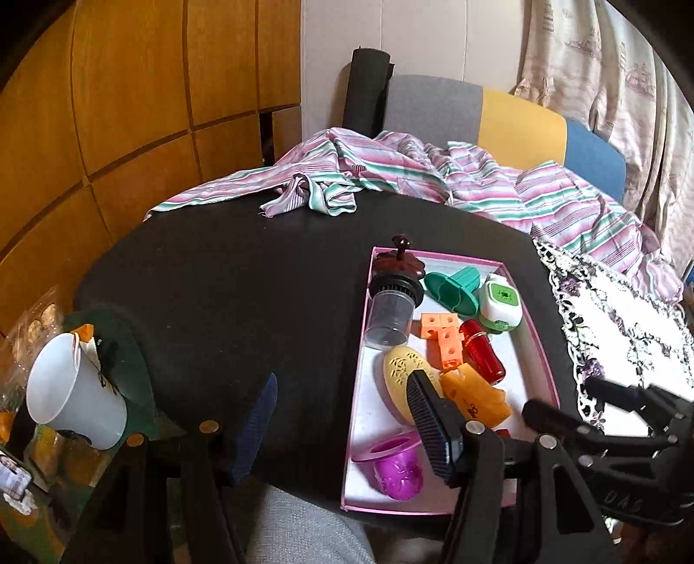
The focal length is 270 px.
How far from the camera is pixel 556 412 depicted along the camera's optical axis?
0.337 feet

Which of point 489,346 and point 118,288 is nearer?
point 489,346

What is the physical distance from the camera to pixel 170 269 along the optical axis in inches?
14.39

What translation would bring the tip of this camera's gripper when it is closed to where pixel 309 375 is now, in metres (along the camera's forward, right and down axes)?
(0.112, -0.029, 0.032)

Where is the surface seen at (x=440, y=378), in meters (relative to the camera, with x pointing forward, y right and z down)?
(0.221, 0.089, 0.068)

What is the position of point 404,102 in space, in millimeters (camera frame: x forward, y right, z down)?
(813, 251, -797)

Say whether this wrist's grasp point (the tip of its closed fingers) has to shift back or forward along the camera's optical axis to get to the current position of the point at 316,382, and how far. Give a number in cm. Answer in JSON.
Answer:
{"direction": "forward", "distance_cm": 10.6}

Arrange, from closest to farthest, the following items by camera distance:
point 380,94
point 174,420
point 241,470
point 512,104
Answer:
point 241,470 < point 174,420 < point 512,104 < point 380,94

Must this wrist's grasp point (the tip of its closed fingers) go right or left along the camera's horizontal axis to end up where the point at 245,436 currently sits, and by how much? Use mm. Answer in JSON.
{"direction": "left", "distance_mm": 32}

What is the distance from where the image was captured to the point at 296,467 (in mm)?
180

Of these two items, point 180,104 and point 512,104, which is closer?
point 180,104

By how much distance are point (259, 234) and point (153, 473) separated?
1.358 ft

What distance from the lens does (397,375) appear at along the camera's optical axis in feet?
0.705

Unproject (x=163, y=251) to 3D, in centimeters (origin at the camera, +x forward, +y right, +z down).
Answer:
(40.4, -32.6, -9.5)

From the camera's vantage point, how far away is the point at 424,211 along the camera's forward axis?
49.1 cm

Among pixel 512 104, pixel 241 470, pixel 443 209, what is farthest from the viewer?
pixel 512 104

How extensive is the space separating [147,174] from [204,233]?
38.7 centimetres

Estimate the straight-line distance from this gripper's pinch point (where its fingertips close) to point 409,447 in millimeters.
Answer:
73

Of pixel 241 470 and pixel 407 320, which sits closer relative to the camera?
pixel 241 470

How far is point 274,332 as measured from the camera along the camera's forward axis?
0.281m

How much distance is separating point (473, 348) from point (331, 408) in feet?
0.482

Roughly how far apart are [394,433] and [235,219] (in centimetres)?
45.6

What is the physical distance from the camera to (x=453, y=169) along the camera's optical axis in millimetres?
669

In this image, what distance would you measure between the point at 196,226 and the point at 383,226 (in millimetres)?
361

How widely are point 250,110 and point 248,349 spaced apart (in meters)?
1.035

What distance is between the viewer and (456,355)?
0.745ft

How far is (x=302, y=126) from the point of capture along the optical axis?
4.055 ft
